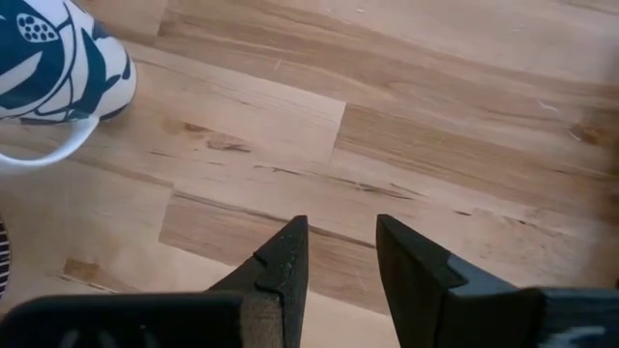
- the blue-patterned mug at pixel <68, 69> left or right of hand: Left
- the blue-patterned mug at pixel <68, 69> vert. offset from the tool axis, wrist cam: 5 cm up
- forward gap from fingertips along the gripper's pointing direction to the blue-patterned mug at pixel <68, 69>: 7 cm
